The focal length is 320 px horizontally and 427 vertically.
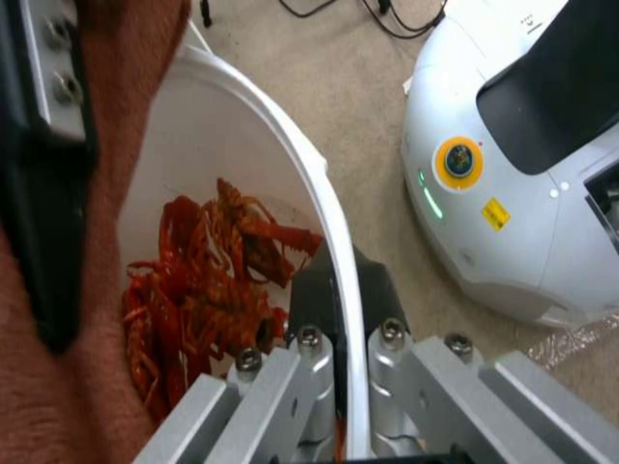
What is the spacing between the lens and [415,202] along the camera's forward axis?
74.0 centimetres

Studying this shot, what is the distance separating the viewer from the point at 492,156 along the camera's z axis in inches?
22.49

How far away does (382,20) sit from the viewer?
1.047 meters

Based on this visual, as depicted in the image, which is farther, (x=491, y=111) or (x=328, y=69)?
(x=328, y=69)

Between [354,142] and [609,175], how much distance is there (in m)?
0.580

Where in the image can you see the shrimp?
(213, 276)

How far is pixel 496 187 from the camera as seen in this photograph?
559mm

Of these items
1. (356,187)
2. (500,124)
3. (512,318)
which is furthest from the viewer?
(356,187)

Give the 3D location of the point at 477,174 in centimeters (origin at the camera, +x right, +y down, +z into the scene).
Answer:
(31.2, -8.0, 57.1)

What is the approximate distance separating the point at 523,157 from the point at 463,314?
1.048 ft

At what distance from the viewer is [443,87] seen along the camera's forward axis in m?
0.641

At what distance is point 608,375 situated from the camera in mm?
650

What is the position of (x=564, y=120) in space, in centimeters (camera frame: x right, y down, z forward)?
(44.6, -14.6, 53.8)

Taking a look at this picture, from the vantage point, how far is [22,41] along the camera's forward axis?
0.094 meters

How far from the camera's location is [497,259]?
55.9cm

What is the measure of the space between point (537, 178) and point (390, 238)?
1.208ft

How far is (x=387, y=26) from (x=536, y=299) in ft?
2.547

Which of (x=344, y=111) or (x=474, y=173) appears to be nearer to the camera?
(x=474, y=173)
